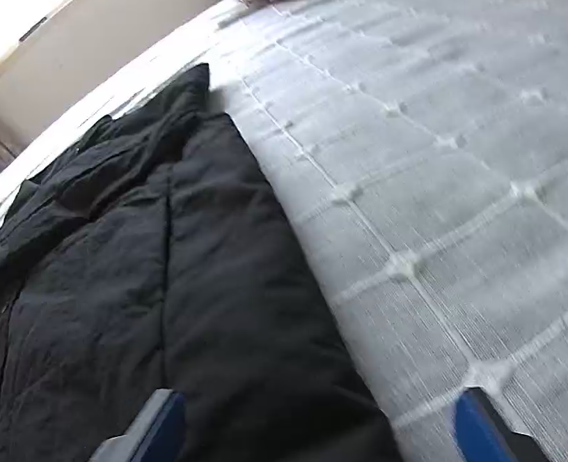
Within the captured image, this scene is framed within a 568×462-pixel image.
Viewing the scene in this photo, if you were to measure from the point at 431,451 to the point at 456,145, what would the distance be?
174mm

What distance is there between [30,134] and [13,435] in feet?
8.591

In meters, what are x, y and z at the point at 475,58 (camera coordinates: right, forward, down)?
(0.148, 0.300, -0.143)

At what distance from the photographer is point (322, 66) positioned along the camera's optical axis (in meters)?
0.425

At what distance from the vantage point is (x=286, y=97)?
0.403 metres

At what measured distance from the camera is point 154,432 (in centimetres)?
9.0

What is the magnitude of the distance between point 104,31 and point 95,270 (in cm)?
241.1

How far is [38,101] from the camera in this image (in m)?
2.238

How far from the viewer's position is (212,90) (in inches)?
21.94

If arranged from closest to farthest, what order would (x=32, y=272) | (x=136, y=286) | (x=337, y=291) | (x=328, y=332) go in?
(x=328, y=332) < (x=337, y=291) < (x=136, y=286) < (x=32, y=272)

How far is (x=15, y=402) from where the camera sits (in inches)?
9.89

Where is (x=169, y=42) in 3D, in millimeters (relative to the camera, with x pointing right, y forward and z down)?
(-371, 1244, -606)

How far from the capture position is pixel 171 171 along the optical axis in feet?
1.227

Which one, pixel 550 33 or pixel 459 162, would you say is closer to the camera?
pixel 459 162

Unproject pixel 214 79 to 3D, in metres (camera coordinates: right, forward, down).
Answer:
(-0.103, 0.597, -0.223)

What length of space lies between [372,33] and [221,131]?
0.218 metres

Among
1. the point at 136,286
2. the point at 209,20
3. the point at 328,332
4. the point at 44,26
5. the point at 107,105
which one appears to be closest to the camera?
the point at 328,332

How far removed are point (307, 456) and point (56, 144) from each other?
113.2 centimetres

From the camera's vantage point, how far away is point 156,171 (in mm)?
394

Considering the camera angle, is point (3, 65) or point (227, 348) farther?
point (3, 65)

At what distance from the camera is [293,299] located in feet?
0.616

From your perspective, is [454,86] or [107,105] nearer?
[454,86]

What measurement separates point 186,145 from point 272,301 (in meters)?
0.249
